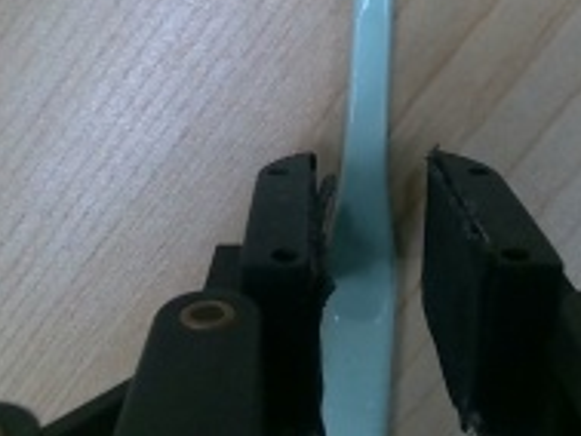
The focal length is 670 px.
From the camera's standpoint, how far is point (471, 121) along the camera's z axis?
0.106 metres

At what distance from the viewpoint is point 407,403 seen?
0.124 metres

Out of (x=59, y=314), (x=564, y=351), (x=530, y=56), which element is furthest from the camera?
(x=59, y=314)

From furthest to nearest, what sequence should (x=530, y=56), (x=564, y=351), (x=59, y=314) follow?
1. (x=59, y=314)
2. (x=530, y=56)
3. (x=564, y=351)

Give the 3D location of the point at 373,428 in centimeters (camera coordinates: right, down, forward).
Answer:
(1.5, 3.8, 12.3)

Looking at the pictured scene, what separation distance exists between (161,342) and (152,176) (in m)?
0.051

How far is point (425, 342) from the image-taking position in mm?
106

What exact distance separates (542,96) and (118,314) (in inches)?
3.25

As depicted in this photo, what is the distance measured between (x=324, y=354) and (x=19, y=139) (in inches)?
2.47

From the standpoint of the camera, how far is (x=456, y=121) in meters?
0.106

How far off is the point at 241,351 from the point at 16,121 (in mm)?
69

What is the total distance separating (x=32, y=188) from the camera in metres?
0.117

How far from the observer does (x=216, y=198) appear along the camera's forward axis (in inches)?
4.50

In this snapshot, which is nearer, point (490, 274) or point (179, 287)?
point (490, 274)

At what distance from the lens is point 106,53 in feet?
0.355

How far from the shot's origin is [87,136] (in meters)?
0.113

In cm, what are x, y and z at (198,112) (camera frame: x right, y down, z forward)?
(-1.5, -1.8, 11.0)

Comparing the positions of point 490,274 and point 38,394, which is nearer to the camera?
point 490,274

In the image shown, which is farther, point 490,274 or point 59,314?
point 59,314

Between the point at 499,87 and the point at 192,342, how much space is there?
0.065 metres

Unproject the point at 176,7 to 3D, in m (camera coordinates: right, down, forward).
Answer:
(-0.018, -0.034, 0.105)

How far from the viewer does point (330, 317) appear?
98 millimetres
